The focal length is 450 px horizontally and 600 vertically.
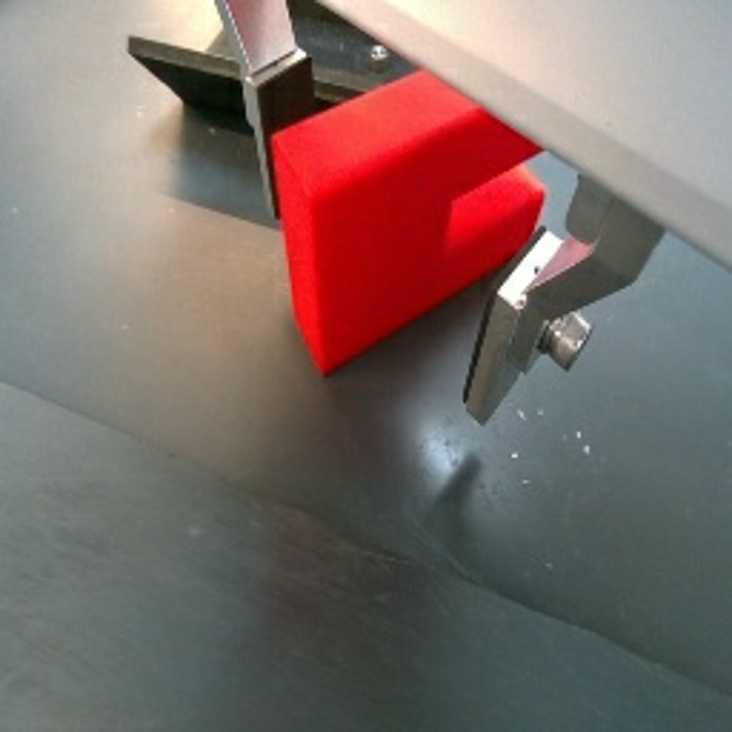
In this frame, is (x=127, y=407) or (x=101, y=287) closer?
(x=127, y=407)

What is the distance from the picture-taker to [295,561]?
11.2 cm

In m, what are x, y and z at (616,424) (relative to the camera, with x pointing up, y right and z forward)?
(-0.015, 0.091, 0.156)

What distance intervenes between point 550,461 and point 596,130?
0.106m

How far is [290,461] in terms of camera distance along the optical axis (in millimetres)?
150

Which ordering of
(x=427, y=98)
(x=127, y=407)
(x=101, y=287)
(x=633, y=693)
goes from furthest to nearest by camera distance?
(x=101, y=287), (x=127, y=407), (x=427, y=98), (x=633, y=693)

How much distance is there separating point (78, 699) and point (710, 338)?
21.4 centimetres

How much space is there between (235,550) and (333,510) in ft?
0.131

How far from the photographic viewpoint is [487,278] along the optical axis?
0.185 m

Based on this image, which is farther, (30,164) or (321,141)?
(30,164)

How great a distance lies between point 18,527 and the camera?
9.7 cm

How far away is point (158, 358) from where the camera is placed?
0.168m

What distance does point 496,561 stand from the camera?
136mm

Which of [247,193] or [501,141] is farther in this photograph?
[247,193]

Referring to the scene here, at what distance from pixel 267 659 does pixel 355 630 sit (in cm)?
2.1

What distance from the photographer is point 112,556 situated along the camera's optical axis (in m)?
0.097

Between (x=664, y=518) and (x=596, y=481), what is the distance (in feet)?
0.071

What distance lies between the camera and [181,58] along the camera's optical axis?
0.636ft

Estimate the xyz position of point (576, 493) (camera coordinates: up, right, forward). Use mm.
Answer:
(-31, 72, 145)

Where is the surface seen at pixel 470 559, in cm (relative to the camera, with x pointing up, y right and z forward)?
(-4.4, 3.5, 13.6)

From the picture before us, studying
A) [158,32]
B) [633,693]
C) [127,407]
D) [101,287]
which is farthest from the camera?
[158,32]

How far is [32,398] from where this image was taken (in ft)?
0.482

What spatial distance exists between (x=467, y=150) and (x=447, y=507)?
0.083 metres
